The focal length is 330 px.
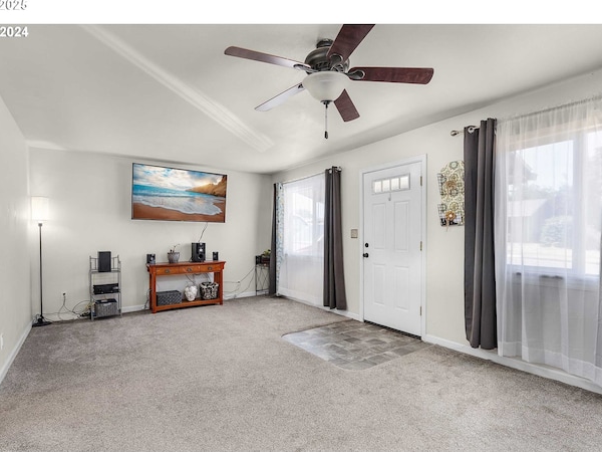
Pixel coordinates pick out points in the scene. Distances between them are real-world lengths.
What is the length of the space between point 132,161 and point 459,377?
5136mm

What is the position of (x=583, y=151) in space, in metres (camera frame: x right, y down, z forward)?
(2.07, -0.55, 2.42)

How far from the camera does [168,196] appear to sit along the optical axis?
17.3 feet

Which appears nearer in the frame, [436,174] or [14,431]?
[14,431]

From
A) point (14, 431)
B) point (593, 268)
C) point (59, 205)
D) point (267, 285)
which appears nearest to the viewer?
point (14, 431)

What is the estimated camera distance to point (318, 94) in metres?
2.02

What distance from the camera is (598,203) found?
2357 millimetres

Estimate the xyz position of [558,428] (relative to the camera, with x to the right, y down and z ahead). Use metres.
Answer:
(1.55, 1.22, 1.99)

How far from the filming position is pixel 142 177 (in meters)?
5.05

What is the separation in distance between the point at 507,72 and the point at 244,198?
4.67m

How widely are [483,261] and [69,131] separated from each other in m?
4.56

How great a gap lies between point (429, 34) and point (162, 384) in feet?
10.1

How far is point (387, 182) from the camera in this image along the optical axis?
412 cm

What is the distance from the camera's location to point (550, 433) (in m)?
1.94

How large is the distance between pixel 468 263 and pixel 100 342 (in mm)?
3884

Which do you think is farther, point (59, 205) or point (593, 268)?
point (59, 205)

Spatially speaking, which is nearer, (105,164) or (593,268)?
(593,268)

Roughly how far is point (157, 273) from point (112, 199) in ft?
4.31

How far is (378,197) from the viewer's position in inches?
167

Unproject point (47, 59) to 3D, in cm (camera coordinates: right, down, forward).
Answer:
(-171, -112, 227)

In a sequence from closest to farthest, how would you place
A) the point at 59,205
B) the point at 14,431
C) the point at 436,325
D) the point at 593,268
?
the point at 14,431 → the point at 593,268 → the point at 436,325 → the point at 59,205

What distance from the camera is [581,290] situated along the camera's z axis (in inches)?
96.3

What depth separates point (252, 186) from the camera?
6372 millimetres
